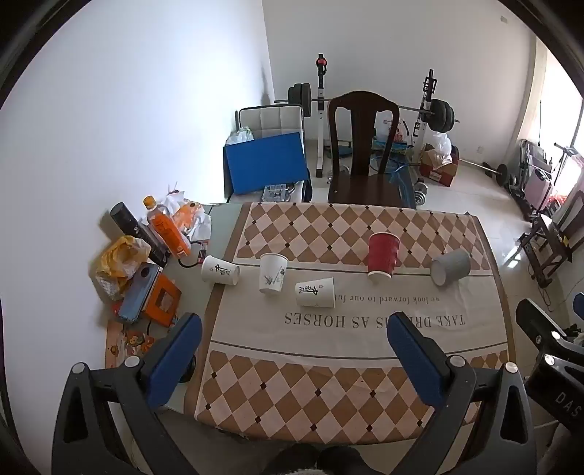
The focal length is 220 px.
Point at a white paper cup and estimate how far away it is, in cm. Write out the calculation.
Pixel: (272, 264)
Opposite edges: (272, 293), (274, 253)
Size in pixels = √((274 − 272)² + (293 − 253)²) = 40 px
Real size ≈ 10.0 cm
Depth = focal length × real size / size in pixels = 220 × 10.0 / 40 = 55.0 cm
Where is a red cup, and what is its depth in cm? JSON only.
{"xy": [384, 244], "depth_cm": 54.0}
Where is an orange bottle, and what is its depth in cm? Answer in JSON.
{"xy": [161, 221], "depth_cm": 52.5}
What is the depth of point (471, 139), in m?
1.831
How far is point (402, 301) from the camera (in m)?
0.523
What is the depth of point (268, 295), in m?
0.573
